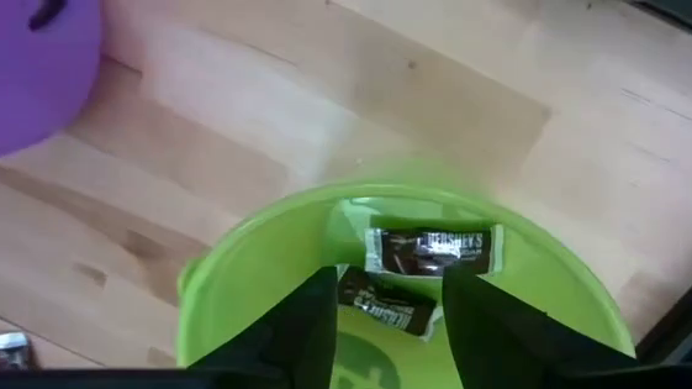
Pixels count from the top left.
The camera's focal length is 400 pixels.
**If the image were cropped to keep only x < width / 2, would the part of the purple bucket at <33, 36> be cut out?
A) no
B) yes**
A

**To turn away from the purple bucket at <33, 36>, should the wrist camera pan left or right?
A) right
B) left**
A

